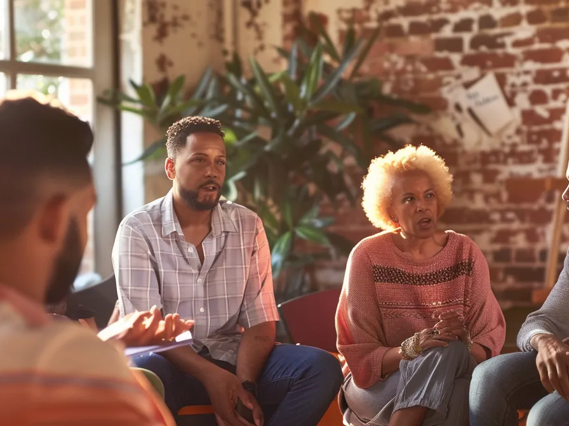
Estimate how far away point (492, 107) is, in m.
4.20
